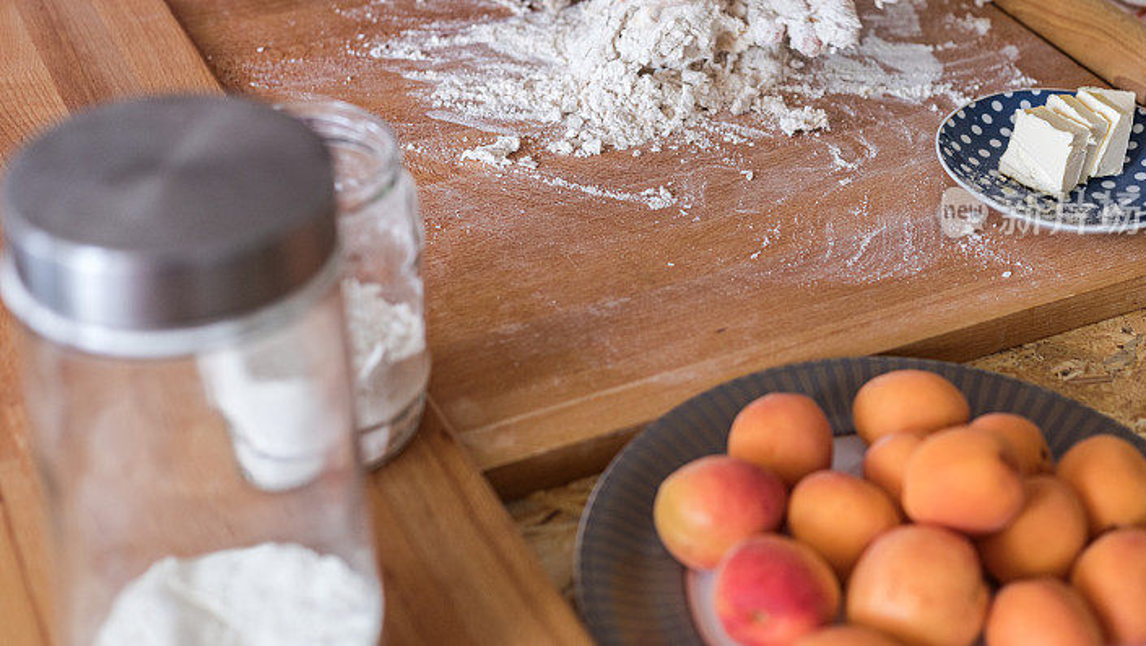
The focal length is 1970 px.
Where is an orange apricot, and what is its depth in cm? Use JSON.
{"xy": [907, 404], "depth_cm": 81.1}
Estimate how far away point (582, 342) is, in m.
0.946
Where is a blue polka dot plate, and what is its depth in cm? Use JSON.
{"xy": [1094, 200], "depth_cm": 104.1}
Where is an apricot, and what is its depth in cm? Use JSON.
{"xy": [716, 508], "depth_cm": 77.2}
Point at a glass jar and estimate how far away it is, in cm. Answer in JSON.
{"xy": [377, 270], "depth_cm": 81.8}
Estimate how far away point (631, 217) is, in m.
1.039
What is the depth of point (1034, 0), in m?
1.251
